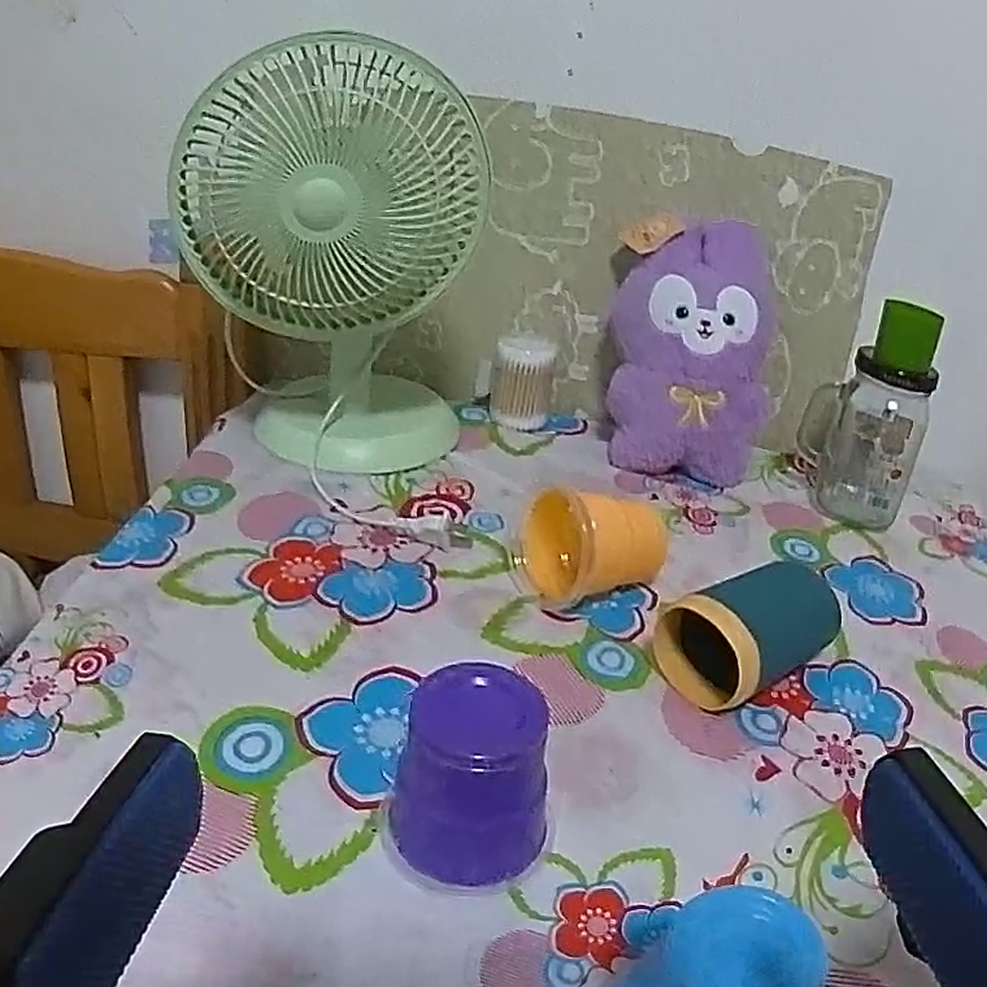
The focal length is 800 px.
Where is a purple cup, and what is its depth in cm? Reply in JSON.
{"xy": [470, 777], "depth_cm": 27.9}
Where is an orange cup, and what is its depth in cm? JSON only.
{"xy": [594, 543], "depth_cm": 45.6}
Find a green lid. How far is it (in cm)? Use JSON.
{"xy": [908, 337], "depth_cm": 56.3}
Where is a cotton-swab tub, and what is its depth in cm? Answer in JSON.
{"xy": [526, 381], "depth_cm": 69.5}
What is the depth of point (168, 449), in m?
0.795
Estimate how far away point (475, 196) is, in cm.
50.0
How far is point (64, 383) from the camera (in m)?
0.732
